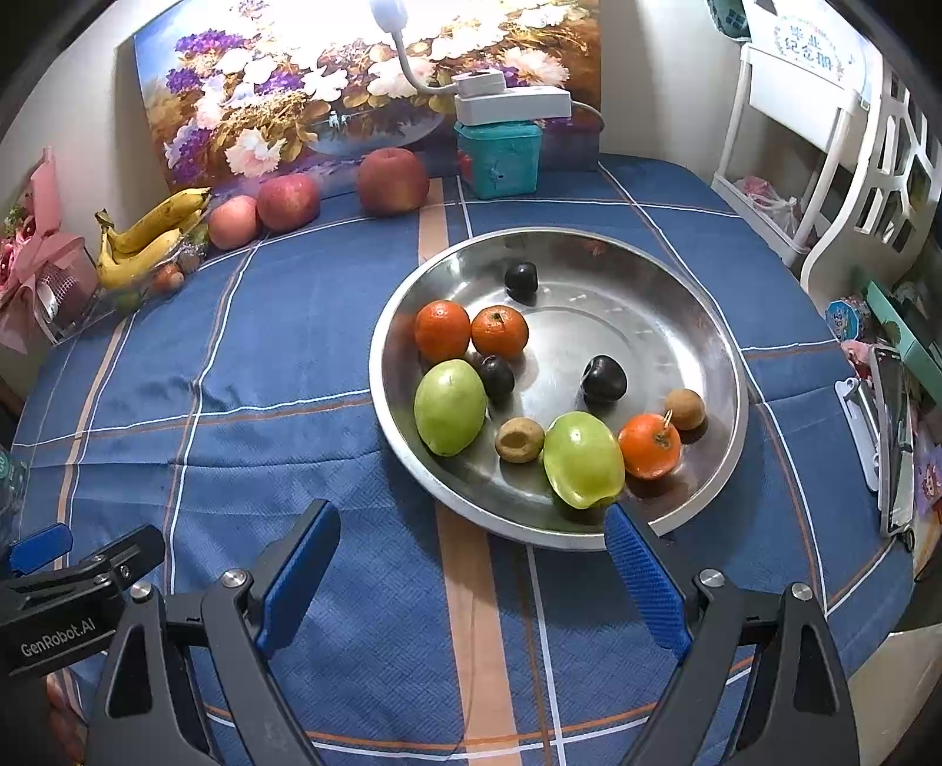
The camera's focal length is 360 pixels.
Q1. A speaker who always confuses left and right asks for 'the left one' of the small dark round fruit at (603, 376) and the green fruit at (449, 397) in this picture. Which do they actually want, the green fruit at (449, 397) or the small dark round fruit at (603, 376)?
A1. the small dark round fruit

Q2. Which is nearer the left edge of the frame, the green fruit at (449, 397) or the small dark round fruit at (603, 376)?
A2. the green fruit

